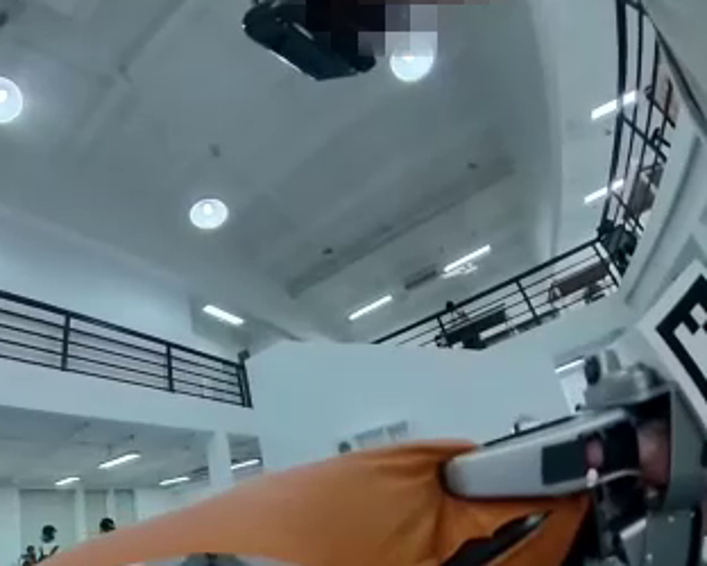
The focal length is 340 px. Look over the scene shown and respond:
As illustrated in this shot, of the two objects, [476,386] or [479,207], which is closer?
[476,386]

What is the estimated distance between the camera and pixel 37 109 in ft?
9.968

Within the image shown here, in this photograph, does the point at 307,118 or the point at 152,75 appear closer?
the point at 152,75

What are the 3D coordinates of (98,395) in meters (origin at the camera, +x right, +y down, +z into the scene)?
(-2.498, 1.022, 2.619)

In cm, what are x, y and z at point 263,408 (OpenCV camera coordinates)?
(-125.4, 183.9, 471.7)

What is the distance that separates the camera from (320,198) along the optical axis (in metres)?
6.491

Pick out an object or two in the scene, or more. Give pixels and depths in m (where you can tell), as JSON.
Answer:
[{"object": "pillow", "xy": [354, 524]}, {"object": "railing", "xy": [3, 324], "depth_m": 2.147}]

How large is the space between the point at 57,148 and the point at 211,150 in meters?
2.179

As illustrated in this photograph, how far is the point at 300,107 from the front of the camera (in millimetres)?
5042

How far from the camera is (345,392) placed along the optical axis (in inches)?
169.67

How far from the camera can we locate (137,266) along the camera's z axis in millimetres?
4292

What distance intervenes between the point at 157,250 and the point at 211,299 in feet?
4.464

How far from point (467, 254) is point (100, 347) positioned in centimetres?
787.8

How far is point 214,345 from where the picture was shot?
268.31 inches

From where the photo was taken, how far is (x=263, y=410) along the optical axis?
15.410 feet

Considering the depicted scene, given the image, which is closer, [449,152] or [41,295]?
[41,295]

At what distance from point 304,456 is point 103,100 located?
17.448 ft

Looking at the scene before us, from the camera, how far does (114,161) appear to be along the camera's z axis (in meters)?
4.225
